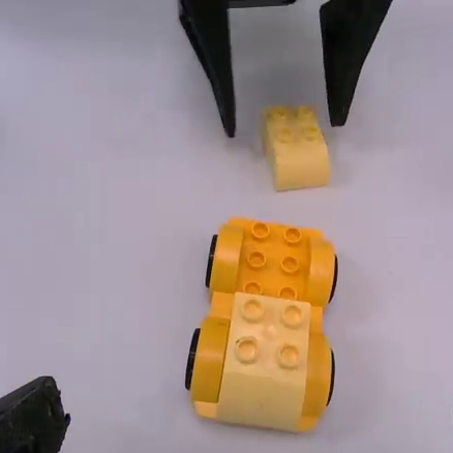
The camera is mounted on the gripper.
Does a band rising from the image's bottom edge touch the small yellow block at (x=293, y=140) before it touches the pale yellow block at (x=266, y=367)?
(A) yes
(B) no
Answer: (B) no
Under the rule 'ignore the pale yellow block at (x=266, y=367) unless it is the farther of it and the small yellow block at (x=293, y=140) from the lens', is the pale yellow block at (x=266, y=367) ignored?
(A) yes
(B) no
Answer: (A) yes
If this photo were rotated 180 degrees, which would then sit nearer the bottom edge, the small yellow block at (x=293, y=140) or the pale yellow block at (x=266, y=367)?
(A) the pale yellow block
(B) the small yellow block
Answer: (B) the small yellow block
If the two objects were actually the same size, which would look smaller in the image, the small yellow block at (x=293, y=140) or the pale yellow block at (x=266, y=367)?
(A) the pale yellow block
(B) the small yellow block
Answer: (B) the small yellow block
